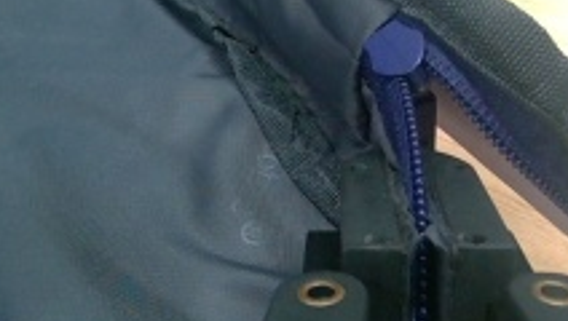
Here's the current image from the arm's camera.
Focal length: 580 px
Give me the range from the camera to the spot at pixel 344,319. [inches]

2.5

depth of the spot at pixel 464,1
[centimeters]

10.2

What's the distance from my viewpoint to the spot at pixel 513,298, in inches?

2.6

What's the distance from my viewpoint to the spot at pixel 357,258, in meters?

0.076

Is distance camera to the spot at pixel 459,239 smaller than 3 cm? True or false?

false

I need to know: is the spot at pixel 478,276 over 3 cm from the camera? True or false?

true

